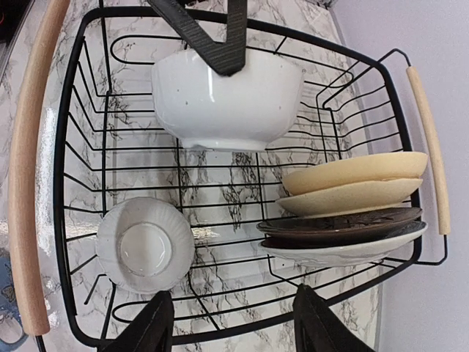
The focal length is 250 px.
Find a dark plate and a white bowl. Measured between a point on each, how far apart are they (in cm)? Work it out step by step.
Dark plate: at (350, 229), depth: about 19.7 cm
White bowl: at (239, 111), depth: about 13.3 cm
Gap in the image plane: about 12.7 cm
Depth gap = 19.7 - 13.3 = 6.4 cm
Straight-line distance = sqrt(gap in the image plane^2 + depth gap^2) = sqrt(12.7^2 + 6.4^2) = 14.2 cm
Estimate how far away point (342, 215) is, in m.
0.238
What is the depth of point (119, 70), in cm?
34.3
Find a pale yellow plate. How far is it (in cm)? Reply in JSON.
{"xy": [367, 196], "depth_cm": 21.9}
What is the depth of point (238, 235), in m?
0.358
